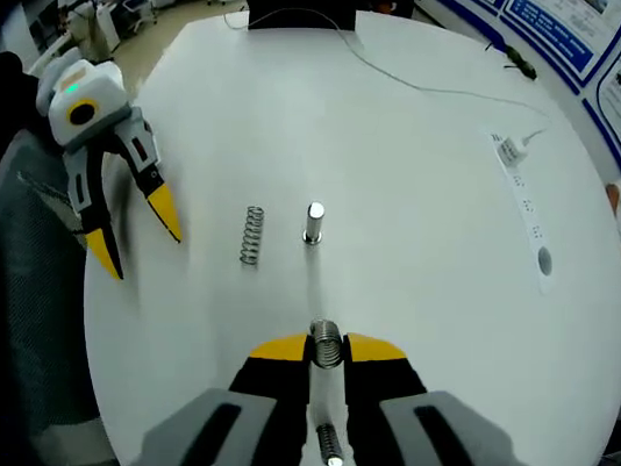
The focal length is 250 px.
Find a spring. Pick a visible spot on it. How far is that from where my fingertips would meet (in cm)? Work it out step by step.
Where the fingertips would meet: pixel (336, 332), depth: about 12.5 cm
Spring: pixel (256, 214), depth: about 21.6 cm
Ahead = object depth - fingertip depth = 21.6 - 12.5 = 9.1 cm
Right of the fingertips: about -7.0 cm
Down from the fingertips: about -6.7 cm
Total distance = sqrt(ahead^2 + right^2 + down^2) = sqrt(9.1^2 + (-7.0)^2 + (-6.7)^2) = 13.3 cm
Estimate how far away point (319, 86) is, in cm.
31.0
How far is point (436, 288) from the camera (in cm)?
21.7
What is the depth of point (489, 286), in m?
0.223
